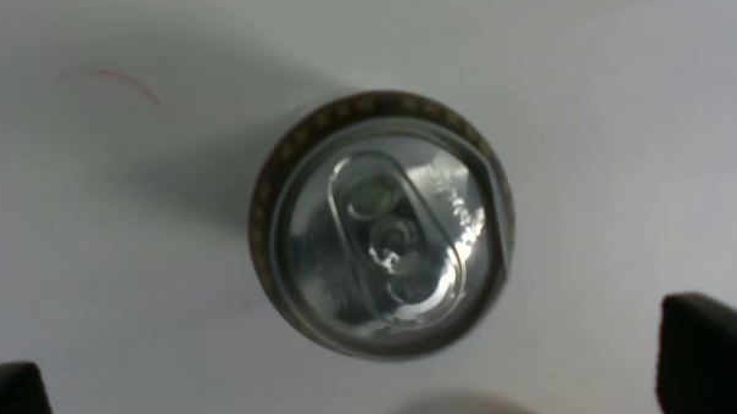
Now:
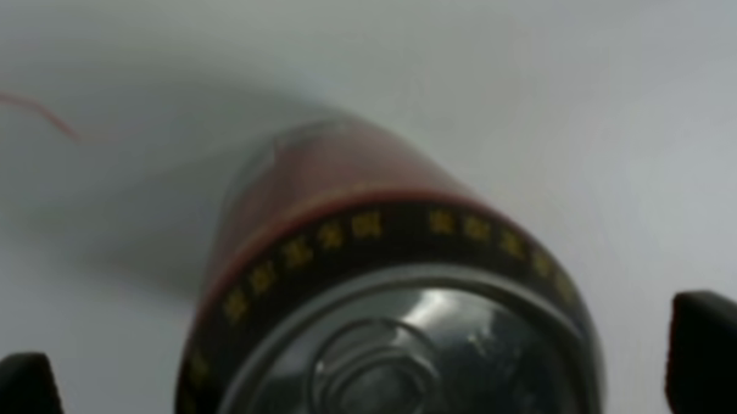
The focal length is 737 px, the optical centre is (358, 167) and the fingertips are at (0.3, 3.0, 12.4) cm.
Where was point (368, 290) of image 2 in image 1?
[365, 136]
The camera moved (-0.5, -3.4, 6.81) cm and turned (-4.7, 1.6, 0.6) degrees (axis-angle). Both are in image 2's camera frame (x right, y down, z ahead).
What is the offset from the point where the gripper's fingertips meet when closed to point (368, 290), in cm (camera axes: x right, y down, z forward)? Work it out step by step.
Same point in image 1: (365, 136)
Lens distortion: small
With the camera's turn undone = (365, 136) rotated by (4.7, -1.6, -0.6) degrees = (344, 75)
Parallax in y = 75 - 290 = -215 px
Pixels from centre = 75 - 167 = -92 px
Depth = (focal length * move down - pixels from centre * move ahead) / parallax = (737 * (-3.4) - (-92) * 6.81) / (-215) = (-2505.8 - (-626.52)) / (-215) = -1879.28 / (-215) = 8.7 cm
Right of the camera = (x - centre x) * depth / focal length = (368 - 358) * 8.7 / 737 = 0.1 cm
Down from the camera = (y - centre y) * depth / focal length = (290 - 167) * 8.7 / 737 = 1.5 cm
From the fingertips = (right, down, depth) - fingertips = (0.1, 1.5, 8.7) - (0.3, 3.0, 12.4) = (-0.2, -1.5, -3.7) cm
Between the fingers? no
